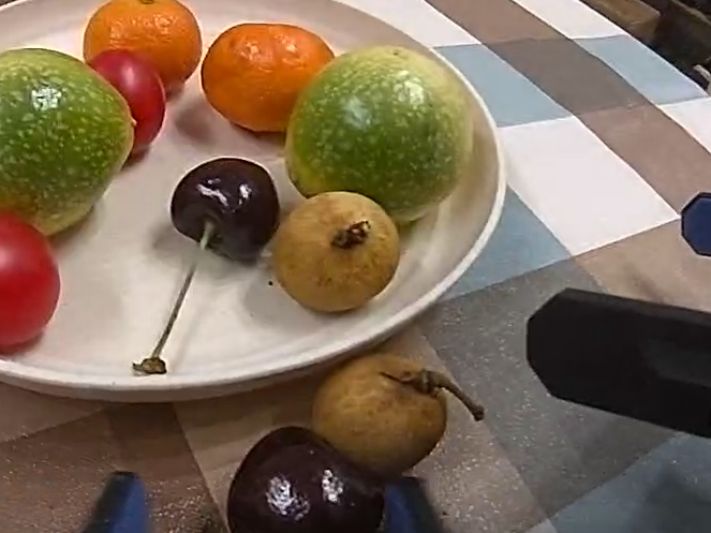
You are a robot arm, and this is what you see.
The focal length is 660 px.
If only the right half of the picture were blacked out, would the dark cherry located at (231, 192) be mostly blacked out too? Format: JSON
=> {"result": "no"}
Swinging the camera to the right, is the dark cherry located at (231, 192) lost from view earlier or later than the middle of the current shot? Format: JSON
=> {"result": "earlier"}
